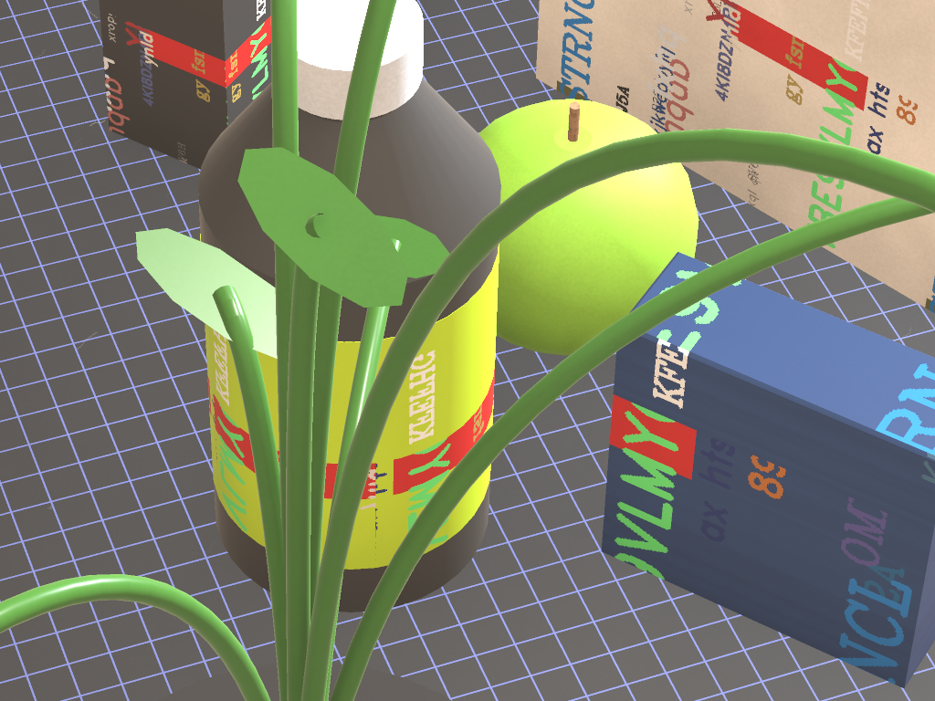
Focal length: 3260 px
Input: Is point (881,664) in excess of 200 cm from the lens? Format: JSON
Output: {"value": false}
Input: How far does point (719,407) sit from point (559,631)? Answer in cm. Format: JSON
Output: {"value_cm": 7.1}
Input: Find the real distance, not the image one, between point (758,33) and point (881,664). Answer in cm. Format: JSON
Output: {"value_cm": 16.3}
Input: closer one? point (559,631) / point (552,36)
Format: JSON
Output: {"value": "point (559,631)"}
Input: Say the depth of point (719,407). Answer in cm. Format: JSON
Output: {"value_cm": 69.3}
Input: Where along the depth axis is point (758,33), counting from the camera? Answer in cm. Format: JSON
Output: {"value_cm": 78.9}
Input: Give me the range from the camera to point (719,463). Answer in cm. Format: JSON
Output: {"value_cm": 70.5}
Input: From the camera, how far is point (637,173)? Answer in cm. Format: JSON
Output: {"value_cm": 75.8}
